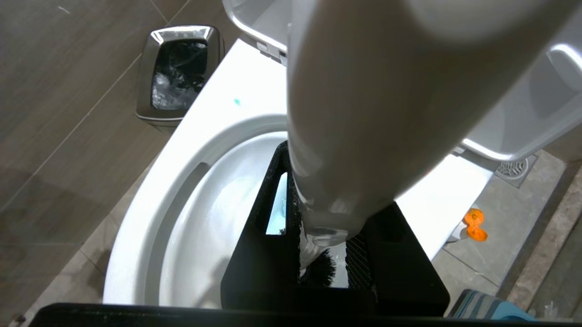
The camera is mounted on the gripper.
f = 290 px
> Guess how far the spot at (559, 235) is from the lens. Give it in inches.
26.0 inches
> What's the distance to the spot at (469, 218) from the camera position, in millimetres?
481 millimetres
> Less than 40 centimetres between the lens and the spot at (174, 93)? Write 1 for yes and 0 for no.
0
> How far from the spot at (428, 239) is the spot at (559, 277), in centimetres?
54.9 centimetres
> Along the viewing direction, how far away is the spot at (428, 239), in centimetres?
35.1 centimetres
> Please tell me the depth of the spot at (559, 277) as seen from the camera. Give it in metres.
0.645 metres
